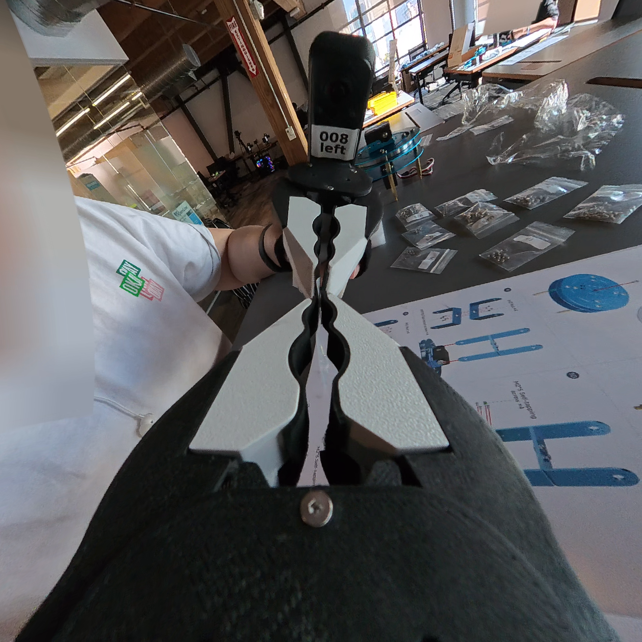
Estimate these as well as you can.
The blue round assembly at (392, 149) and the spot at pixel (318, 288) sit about 35.4 cm from each other.
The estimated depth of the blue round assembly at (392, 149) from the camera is 40.5 cm.
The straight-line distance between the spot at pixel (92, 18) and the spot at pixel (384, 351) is 468.0 cm.
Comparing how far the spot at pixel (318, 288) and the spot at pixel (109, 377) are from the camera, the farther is the spot at pixel (109, 377).
